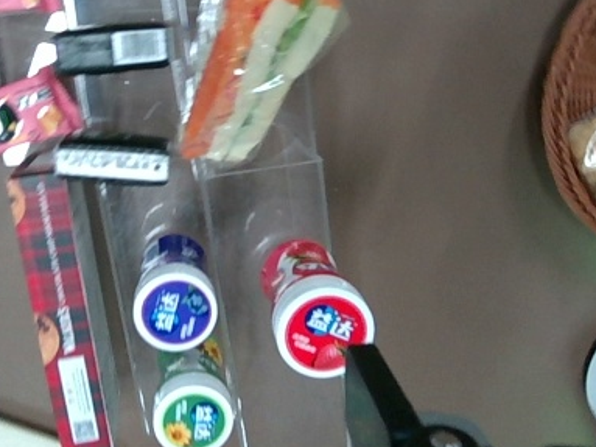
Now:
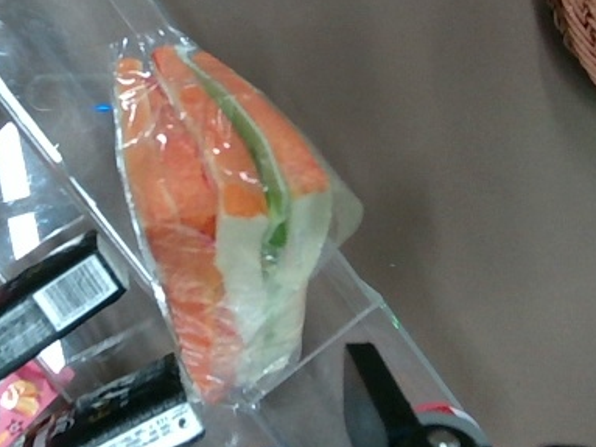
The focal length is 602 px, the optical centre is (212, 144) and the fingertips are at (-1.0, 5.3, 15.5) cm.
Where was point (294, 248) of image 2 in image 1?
[300, 46]
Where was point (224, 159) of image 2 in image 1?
out of view
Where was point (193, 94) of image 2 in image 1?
out of view
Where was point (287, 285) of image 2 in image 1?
[281, 76]
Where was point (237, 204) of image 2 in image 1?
out of view
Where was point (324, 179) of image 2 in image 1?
[338, 4]
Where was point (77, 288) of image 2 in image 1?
[141, 44]
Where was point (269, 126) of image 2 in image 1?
out of view
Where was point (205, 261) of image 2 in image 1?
[249, 26]
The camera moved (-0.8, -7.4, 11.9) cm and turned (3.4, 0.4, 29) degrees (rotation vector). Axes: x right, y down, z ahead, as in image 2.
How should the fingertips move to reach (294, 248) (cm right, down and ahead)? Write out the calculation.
Match in image 1: (300, 46)
Lens distortion: small
With the camera's turn undone = (300, 46) rotated by (-3.4, -0.4, -29) degrees = (246, 52)
Shift in y = 52 − 248 = -196 px
Pixels from centre = 52 − 144 = -92 px
Depth = (focal length × move down − pixels from centre × move ahead) / shift = (602 × (-7.4) − (-92) × 11.9) / (-196) = (-4454.8 − (-1094.8)) / (-196) = -3360 / (-196) = 17.1 cm
Right of the camera = (x − centre x) × depth / focal length = (294 − 212) × 17.1 / 602 = 2.3 cm
Down from the camera = (y − centre y) × depth / focal length = (248 − 144) × 17.1 / 602 = 3.0 cm
Offset = (right, down, depth) − fingertips = (2.3, 3.0, 17.1) − (-1.0, 5.3, 15.5) = (3.3, -2.3, 1.6) cm
Would closing now pinch that exact spot? no
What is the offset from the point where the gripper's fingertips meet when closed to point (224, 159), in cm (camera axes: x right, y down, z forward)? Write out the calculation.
Match in image 1: out of view, so can't triangulate
Depth by eye ≈ 16.5 cm
Right of the camera = (x − centre x) × depth / focal length = (224 − 212) × 16.5 / 602 = 0.3 cm
Down from the camera = (y − centre y) × depth / focal length = (159 − 144) × 16.5 / 602 = 0.4 cm
Offset = (right, down, depth) − fingertips = (0.3, 0.4, 16.5) − (-1.0, 5.3, 15.5) = (1.3, -4.9, 1.0) cm
Would closing now pinch that exact spot? no
